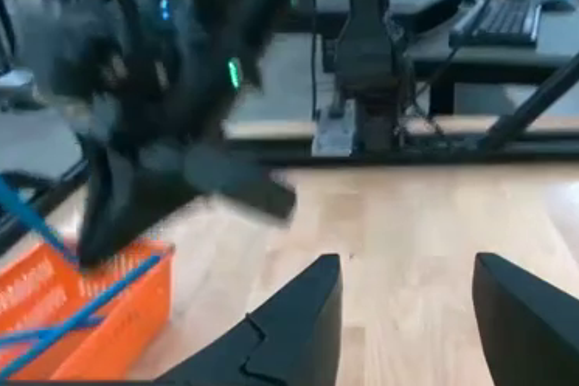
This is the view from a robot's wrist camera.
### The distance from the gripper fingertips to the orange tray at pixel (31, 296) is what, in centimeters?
Around 37.5 cm.

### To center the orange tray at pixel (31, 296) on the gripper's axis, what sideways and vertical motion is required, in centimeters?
Left: 26.1 cm and down: 14.6 cm.

